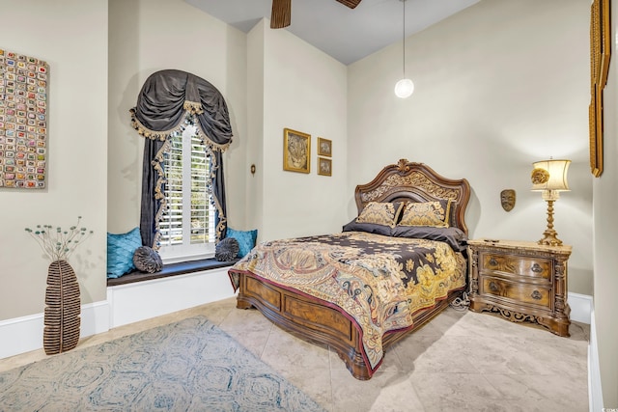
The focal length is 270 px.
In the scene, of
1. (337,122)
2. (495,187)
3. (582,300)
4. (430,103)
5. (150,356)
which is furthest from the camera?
(337,122)

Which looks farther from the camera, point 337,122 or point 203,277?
point 337,122

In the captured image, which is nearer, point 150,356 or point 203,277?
point 150,356

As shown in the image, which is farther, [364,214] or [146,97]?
[364,214]

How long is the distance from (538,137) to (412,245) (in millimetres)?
1831

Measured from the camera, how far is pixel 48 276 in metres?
2.08

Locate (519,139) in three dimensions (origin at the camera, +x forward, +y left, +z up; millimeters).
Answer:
(2994, -2362, 749)

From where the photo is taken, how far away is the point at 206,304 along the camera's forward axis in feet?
10.2

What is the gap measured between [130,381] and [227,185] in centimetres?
251

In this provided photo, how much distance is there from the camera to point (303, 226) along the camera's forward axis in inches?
163

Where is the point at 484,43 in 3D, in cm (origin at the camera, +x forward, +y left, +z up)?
(326, -215, 199)

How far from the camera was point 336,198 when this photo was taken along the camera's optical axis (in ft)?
15.3

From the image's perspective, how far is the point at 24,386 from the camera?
5.52ft

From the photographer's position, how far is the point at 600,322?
1.29 meters

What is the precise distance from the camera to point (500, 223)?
10.2ft

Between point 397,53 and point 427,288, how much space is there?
355 cm

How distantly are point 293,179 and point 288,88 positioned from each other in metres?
1.35

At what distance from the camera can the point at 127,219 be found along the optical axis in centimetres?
296

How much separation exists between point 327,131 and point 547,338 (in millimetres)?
3699

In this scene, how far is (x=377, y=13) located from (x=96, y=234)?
13.5 feet

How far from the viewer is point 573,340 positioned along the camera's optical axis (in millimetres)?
2188

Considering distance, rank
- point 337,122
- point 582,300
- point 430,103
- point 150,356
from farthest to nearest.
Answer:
point 337,122, point 430,103, point 582,300, point 150,356

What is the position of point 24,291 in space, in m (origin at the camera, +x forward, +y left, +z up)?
(2.11, 2.26, -0.68)
